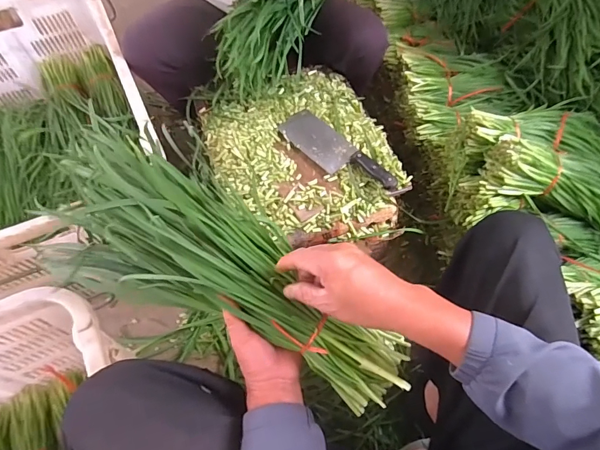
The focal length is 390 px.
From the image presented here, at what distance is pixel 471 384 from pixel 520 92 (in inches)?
34.97

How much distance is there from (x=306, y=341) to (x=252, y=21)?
65.0 cm

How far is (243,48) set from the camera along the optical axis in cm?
82.3

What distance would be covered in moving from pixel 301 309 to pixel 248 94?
2.010ft

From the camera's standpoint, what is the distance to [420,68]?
1.009 m

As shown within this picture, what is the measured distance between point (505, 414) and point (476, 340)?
2.88 inches

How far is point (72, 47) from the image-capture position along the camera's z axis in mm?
1114

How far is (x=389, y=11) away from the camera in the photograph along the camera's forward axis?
1.241 meters

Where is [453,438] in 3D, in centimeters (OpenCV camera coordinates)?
(20.1, 27.9, 49.5)

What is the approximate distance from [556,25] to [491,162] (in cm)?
50.7

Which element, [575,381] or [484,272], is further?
[484,272]

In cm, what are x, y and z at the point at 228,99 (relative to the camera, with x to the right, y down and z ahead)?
(-16.2, -29.0, 92.4)

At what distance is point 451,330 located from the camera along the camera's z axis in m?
0.355

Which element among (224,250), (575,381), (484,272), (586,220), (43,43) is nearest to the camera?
(575,381)

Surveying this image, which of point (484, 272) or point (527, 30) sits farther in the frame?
point (527, 30)

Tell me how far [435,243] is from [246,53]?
2.096 ft

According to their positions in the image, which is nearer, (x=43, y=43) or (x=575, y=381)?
(x=575, y=381)

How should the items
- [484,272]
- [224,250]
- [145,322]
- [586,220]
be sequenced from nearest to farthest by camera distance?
[224,250] → [484,272] → [586,220] → [145,322]

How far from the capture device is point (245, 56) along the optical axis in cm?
83.3

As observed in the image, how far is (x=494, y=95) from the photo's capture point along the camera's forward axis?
38.50 inches

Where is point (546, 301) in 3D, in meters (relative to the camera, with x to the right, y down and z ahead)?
(0.305, 0.095, 0.459)

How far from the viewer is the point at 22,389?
790 millimetres

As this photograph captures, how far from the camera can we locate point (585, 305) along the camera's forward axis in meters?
0.565
